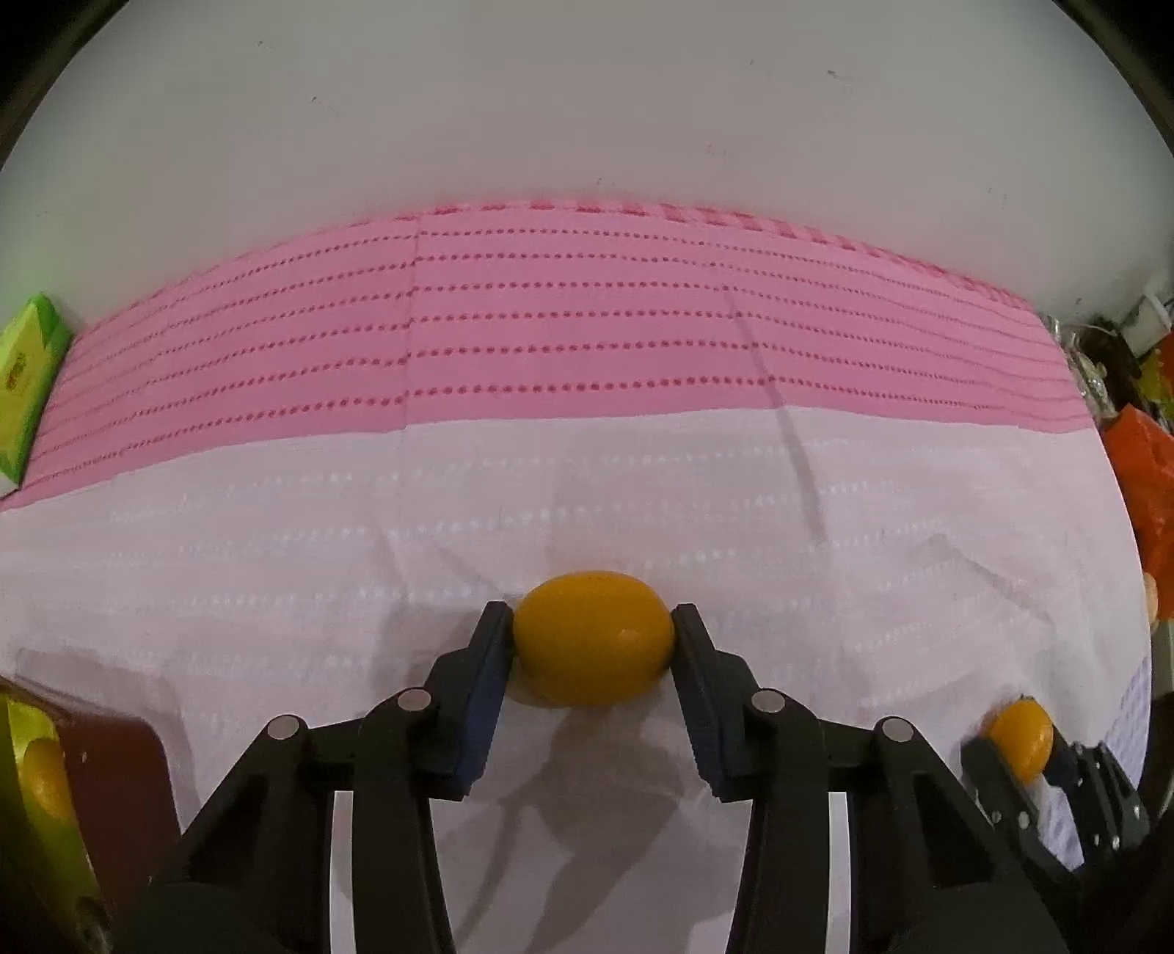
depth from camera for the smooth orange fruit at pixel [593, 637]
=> 9.5cm
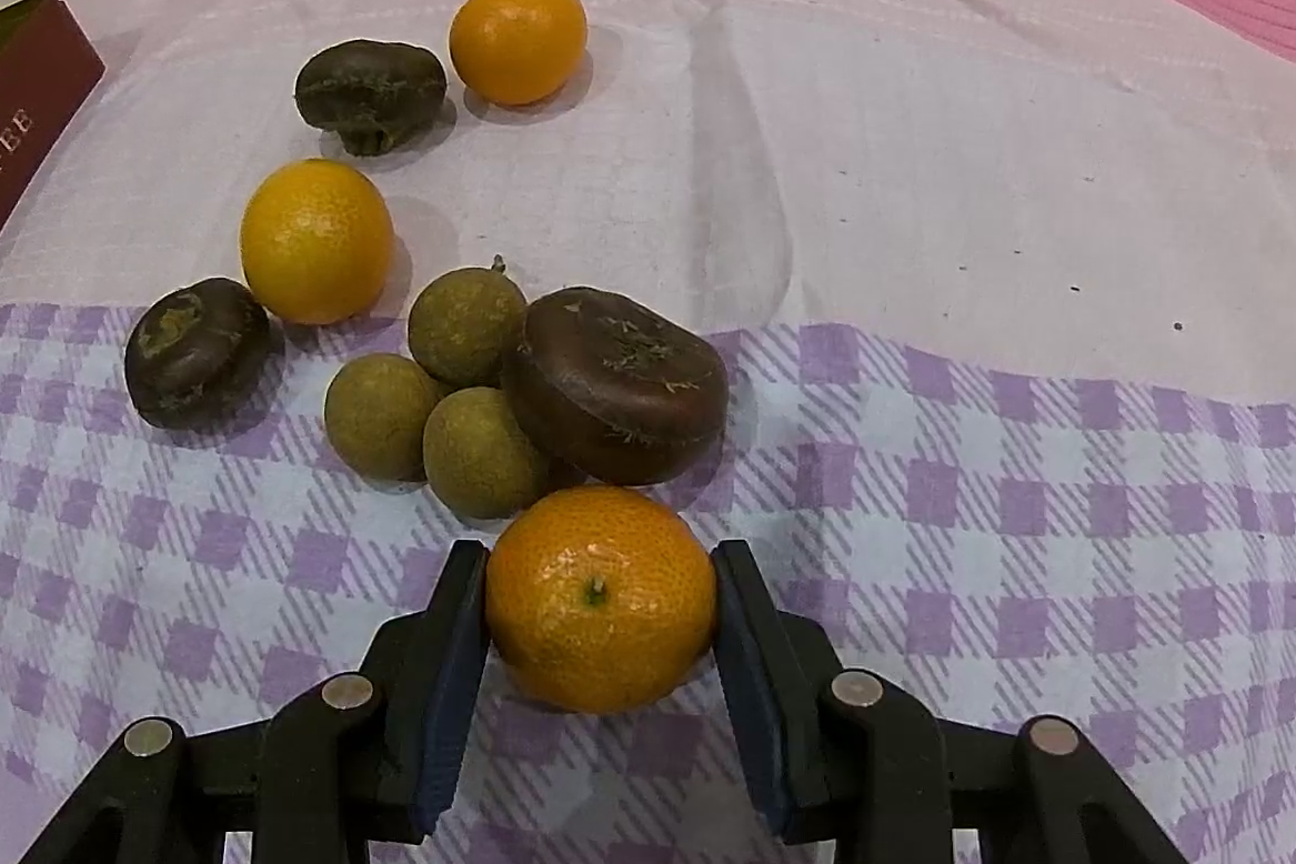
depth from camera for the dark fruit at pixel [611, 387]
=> 11.2cm
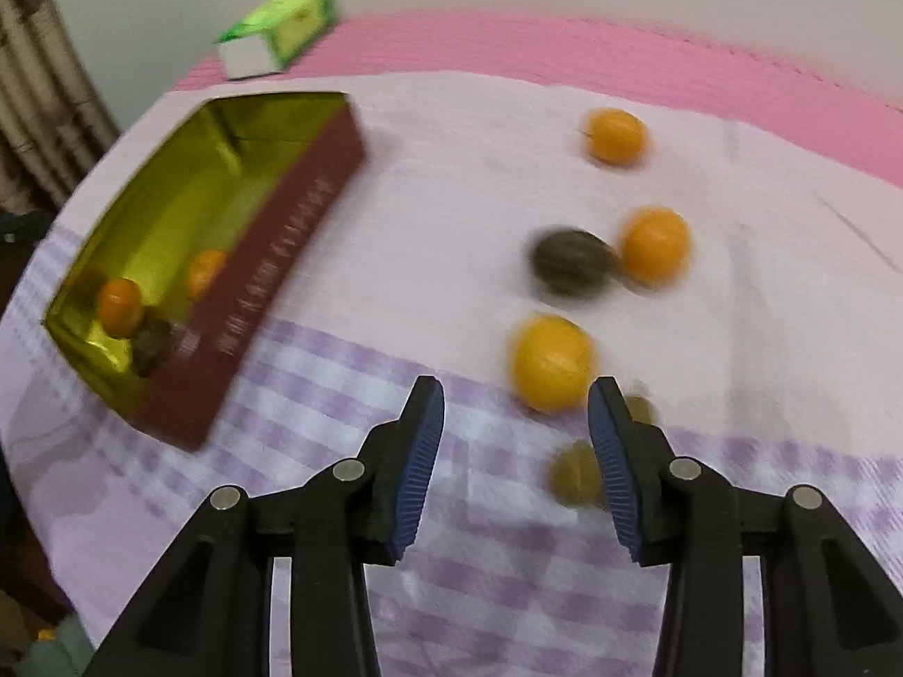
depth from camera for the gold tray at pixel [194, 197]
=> 27.5cm
